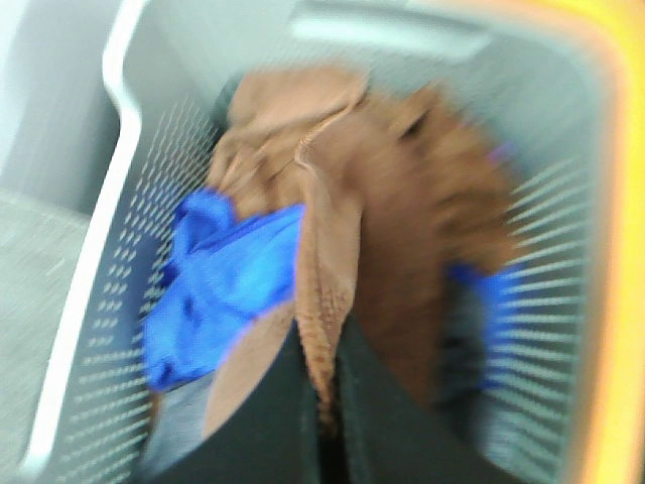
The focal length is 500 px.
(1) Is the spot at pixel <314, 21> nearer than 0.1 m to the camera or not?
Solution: Nope
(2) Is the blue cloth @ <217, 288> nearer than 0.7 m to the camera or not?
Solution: Yep
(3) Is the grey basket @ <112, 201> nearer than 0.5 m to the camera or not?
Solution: Yep
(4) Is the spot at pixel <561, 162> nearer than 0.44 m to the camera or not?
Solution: Yep
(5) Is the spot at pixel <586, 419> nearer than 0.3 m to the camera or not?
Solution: Yep
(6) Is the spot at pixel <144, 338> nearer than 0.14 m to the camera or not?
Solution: Nope
